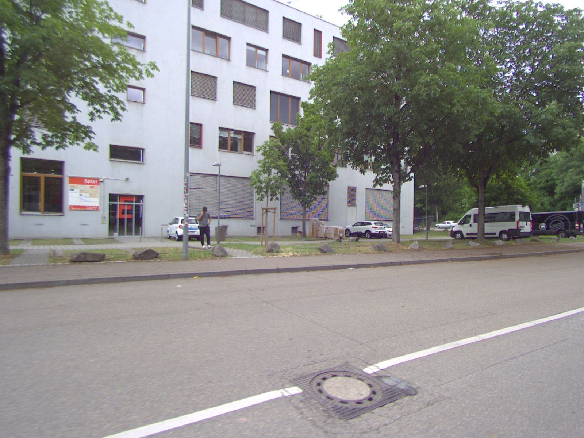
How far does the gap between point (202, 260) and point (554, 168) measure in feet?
207

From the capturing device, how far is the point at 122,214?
85.2 ft

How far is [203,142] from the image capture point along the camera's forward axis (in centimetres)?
2899

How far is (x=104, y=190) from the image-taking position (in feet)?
82.1

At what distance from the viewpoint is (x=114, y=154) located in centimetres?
2828

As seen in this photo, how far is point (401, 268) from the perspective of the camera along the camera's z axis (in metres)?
11.0

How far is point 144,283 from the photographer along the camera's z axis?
24.7 ft

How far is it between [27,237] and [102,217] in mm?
4481

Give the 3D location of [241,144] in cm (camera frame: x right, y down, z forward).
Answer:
(-442, -616, 3108)

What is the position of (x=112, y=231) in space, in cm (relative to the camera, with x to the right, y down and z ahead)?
(-1501, 98, 2992)

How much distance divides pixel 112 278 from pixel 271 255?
5.55 m

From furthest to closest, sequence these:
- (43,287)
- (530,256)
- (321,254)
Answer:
(530,256), (321,254), (43,287)

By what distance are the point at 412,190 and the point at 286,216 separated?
2470cm

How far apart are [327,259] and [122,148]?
23283 mm

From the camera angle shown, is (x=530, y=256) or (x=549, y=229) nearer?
(x=530, y=256)

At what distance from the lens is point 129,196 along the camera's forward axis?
1028 inches

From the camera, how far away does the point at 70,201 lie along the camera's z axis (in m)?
23.9

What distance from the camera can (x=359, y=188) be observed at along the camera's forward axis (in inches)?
1523

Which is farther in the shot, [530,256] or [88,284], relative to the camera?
[530,256]

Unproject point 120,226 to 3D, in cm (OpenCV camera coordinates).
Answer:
(-1450, 59, 3033)

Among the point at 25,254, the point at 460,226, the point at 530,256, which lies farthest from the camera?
the point at 460,226

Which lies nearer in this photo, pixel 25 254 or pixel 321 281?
pixel 321 281

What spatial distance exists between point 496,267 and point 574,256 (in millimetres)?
7537
